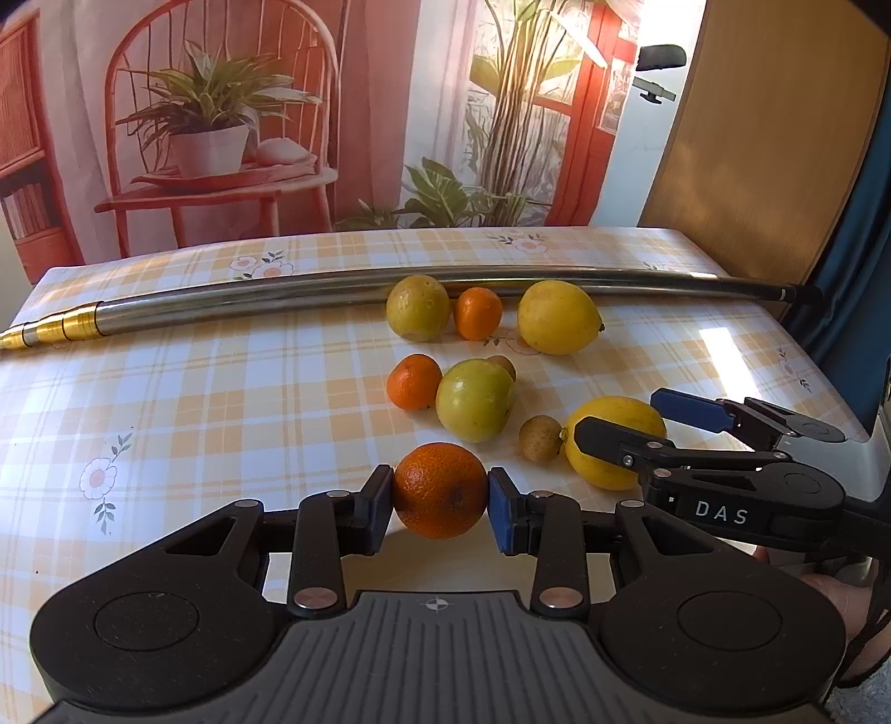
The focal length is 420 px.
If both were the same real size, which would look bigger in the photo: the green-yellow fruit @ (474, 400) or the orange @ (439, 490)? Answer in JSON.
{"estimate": "the orange"}

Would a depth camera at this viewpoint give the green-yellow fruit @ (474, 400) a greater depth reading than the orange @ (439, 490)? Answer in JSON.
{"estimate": "yes"}

